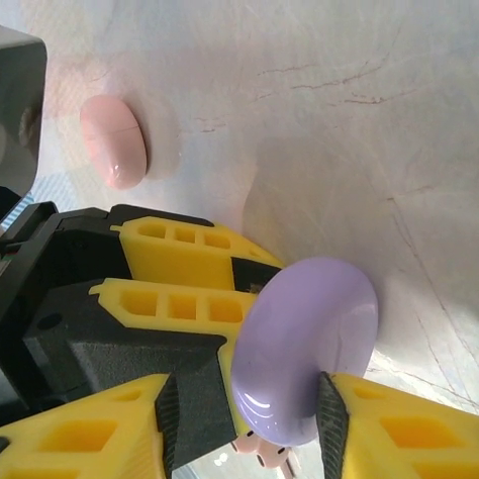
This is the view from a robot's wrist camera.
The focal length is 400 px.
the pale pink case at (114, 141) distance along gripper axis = 0.127 m
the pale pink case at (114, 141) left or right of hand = Left
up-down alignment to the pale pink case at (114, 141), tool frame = Up 0.032 m
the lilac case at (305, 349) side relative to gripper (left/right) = Right
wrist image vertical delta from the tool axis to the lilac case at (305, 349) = Up 0.010 m
